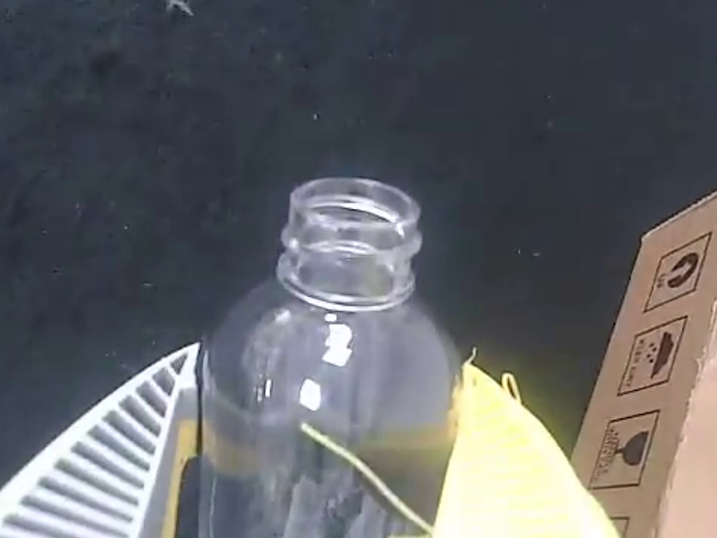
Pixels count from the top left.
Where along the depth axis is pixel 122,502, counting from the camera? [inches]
4 in
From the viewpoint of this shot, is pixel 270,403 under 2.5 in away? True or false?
false
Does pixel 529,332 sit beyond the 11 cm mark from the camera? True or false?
true
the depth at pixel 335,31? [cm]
26 cm
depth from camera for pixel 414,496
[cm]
11 cm
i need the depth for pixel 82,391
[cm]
19 cm
